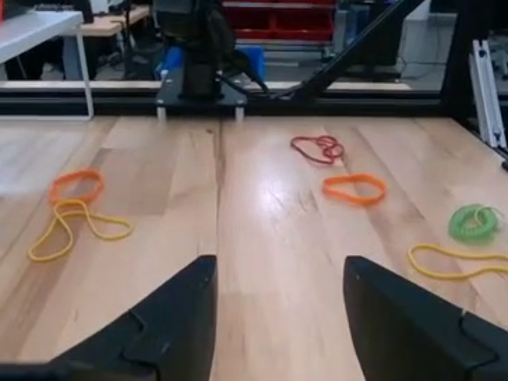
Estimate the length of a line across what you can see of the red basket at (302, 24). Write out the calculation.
Actual size: about 46.7 cm
Edge pixels: (275, 25), (332, 25)
Apparent size = 332 - 275 = 57 px
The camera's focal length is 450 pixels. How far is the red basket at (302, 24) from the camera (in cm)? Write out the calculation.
Distance = focal length * actual size / apparent size = 450 * 46.7 / 57 = 368.7 cm
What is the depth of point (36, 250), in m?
0.35
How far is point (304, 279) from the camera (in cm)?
32.4
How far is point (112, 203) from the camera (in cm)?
41.6
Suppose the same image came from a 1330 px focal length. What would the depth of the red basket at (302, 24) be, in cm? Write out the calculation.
Distance = focal length * actual size / apparent size = 1330 * 46.7 / 57 = 1089.7 cm
